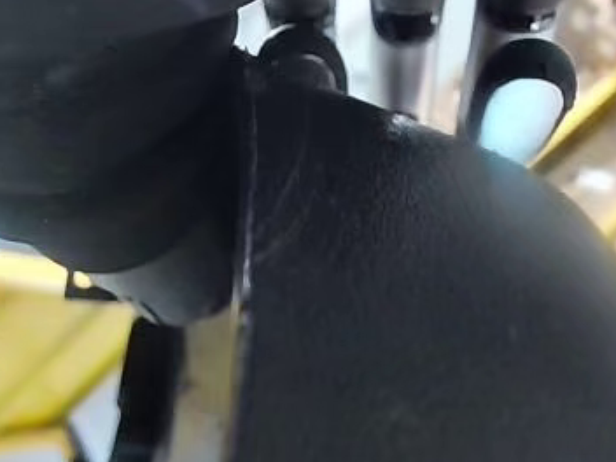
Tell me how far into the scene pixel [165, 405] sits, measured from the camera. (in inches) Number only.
3.9
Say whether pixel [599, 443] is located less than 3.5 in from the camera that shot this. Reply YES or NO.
YES
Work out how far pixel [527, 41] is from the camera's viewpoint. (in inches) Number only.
4.2
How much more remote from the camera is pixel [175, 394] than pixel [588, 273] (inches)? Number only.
1.1
